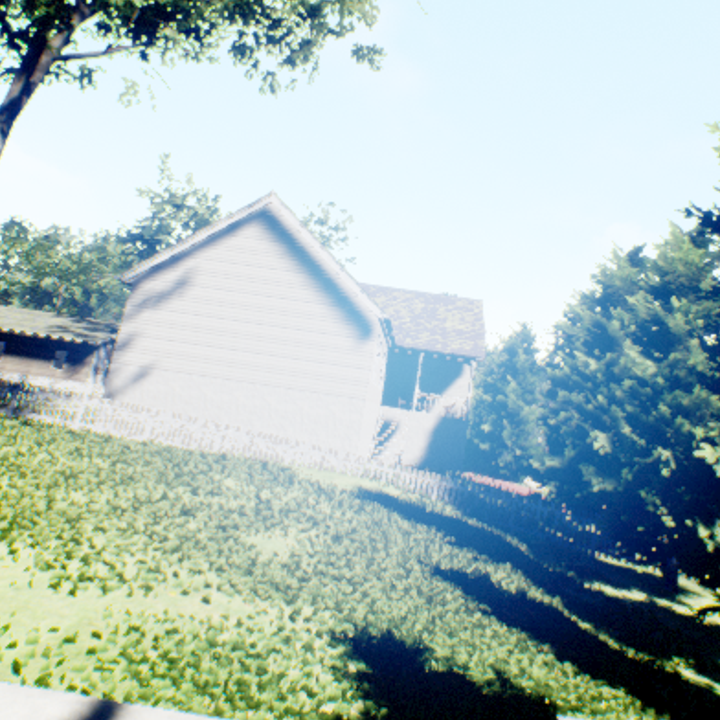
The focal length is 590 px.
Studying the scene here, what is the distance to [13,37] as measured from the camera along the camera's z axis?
46.7 feet

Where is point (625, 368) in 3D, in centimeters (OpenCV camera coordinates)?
(978, 25, 2096)

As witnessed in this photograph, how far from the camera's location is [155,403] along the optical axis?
79.6ft

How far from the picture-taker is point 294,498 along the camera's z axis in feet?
49.3

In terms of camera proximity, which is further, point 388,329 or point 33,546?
point 388,329

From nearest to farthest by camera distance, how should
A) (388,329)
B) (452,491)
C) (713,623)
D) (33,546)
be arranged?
(33,546)
(713,623)
(452,491)
(388,329)

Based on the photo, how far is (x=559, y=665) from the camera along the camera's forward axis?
8523 millimetres

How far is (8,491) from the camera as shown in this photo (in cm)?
1058

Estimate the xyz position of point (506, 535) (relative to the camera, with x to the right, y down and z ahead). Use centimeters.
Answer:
(444, 512, 1807)

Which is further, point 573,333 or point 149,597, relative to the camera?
point 573,333

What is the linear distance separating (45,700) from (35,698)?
1.5 inches

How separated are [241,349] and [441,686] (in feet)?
60.9

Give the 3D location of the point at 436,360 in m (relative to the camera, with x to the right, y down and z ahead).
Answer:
(4.77, -0.11, 35.85)

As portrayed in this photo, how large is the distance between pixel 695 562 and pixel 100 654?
34.1ft

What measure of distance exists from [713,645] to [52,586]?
12220 mm

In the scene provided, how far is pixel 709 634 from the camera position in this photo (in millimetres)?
13012

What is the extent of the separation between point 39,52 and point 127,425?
12716mm

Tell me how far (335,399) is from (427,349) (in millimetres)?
10912

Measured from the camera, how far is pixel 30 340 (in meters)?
49.5

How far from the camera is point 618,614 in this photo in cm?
1335

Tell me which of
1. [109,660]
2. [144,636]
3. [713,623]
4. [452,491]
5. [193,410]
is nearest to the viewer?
[109,660]

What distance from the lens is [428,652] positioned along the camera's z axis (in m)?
7.76

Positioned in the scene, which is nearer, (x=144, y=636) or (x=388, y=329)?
(x=144, y=636)
